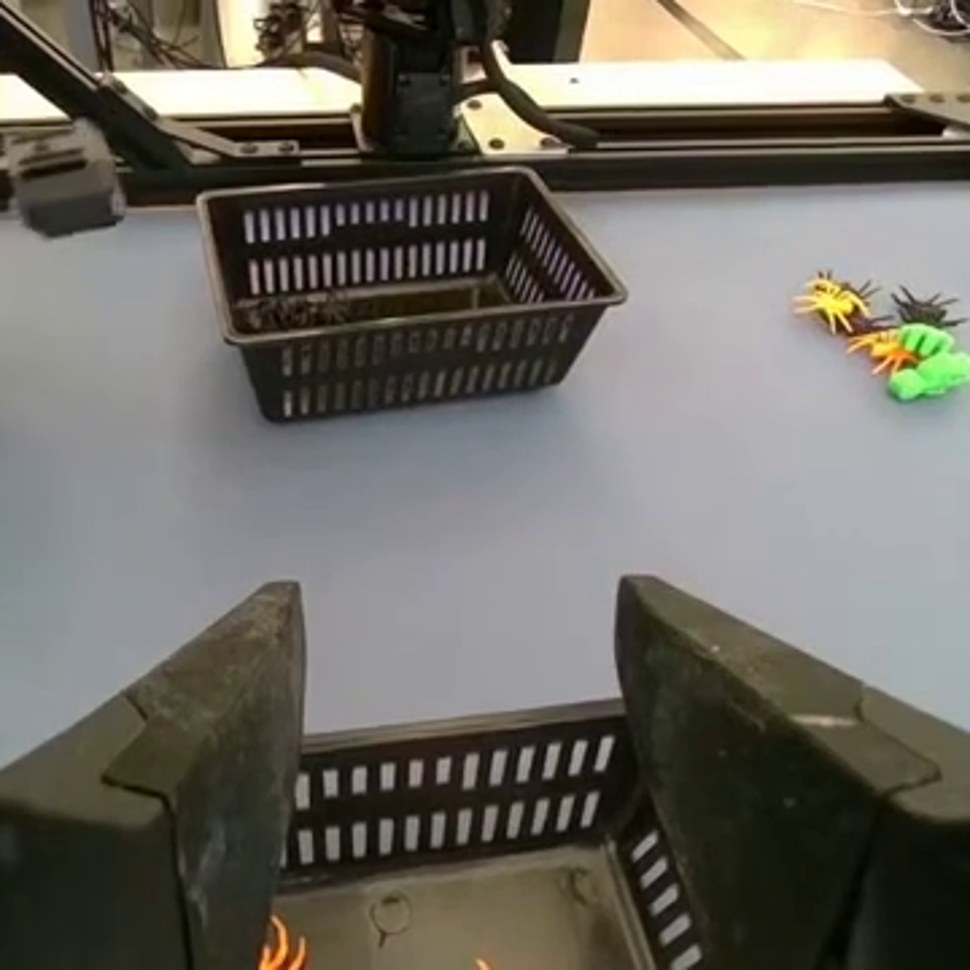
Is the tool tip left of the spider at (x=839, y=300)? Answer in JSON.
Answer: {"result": true}
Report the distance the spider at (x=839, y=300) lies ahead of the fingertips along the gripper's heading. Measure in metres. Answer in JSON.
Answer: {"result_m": 0.330}
